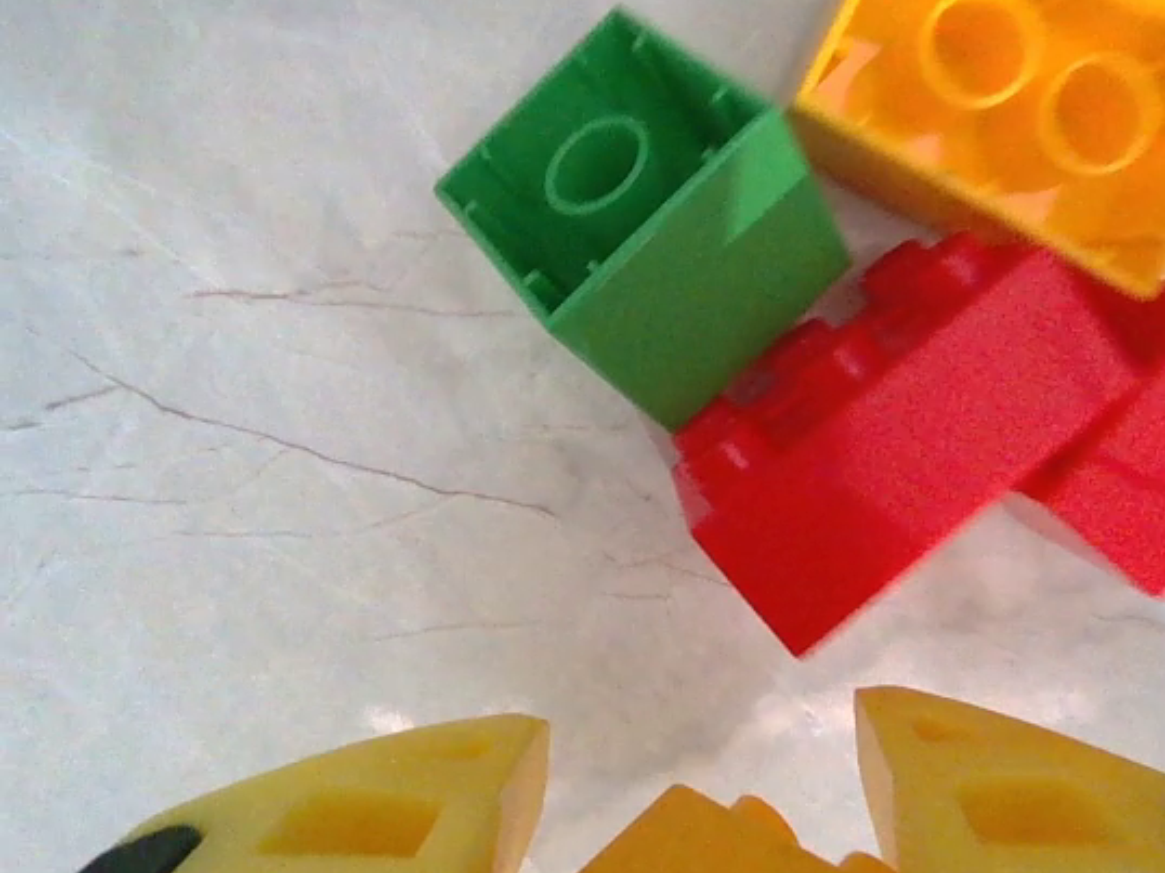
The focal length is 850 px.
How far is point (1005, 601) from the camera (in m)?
0.126
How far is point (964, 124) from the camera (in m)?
0.096
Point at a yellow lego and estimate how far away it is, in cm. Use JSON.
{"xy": [1012, 81], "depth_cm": 9.4}
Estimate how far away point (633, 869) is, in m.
0.076
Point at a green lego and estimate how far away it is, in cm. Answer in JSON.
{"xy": [646, 202], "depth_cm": 9.2}
